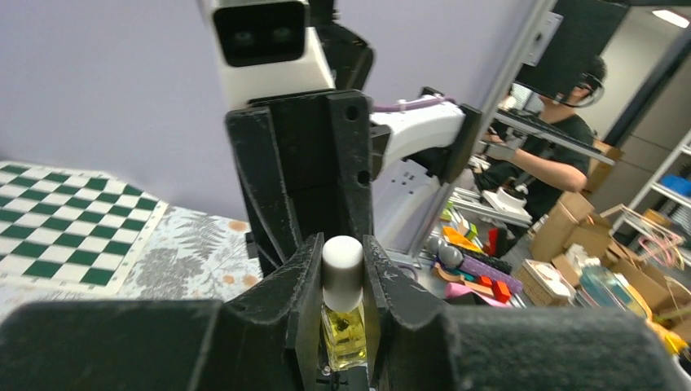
**how much further is the point at (643, 155) than the point at (496, 157) from the cam
(Unit: cm)**
306.7

**Between the point at (127, 166) and the point at (485, 195), which is at greater depth?**
point at (485, 195)

**Check if the point at (95, 283) is closer to camera than the point at (486, 46).**
Yes.

**How far back from the lens is the point at (593, 37) (cm)?**
76.5

